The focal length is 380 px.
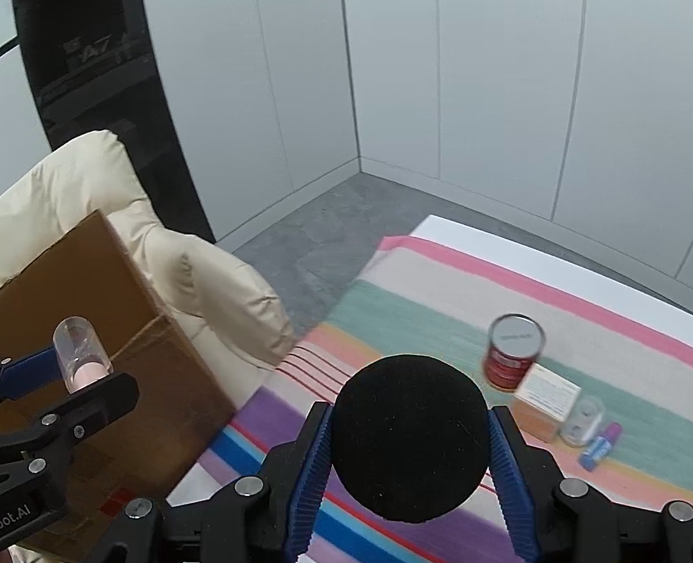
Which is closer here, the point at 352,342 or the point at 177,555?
the point at 177,555

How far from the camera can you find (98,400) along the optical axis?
12.9cm

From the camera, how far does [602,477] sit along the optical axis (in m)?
0.264

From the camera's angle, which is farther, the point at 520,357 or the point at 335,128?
the point at 335,128

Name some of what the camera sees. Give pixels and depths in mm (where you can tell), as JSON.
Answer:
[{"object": "striped cloth", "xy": [455, 545], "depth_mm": 255}, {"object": "cream armchair", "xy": [64, 198]}, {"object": "carton", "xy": [548, 400], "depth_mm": 288}, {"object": "black ball", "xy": [411, 437], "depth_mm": 106}, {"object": "small clear jar", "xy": [582, 421]}, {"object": "box", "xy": [162, 395], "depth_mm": 297}]

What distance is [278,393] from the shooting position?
0.396 meters

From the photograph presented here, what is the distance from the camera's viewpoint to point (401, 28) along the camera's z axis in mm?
1128

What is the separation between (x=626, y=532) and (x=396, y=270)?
0.467 meters

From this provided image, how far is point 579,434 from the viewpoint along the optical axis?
0.961ft

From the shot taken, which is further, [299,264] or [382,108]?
[382,108]

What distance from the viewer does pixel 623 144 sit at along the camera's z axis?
812 millimetres

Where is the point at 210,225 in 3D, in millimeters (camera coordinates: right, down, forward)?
(-491, -206, 1305)

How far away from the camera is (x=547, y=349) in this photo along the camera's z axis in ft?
1.258

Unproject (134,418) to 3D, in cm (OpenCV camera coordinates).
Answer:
(-18.9, 11.1, 27.9)

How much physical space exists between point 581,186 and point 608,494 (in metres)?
1.021

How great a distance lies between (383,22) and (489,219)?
84.8cm

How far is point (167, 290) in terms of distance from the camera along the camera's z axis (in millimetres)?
562

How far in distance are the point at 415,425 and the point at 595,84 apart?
3.615 ft
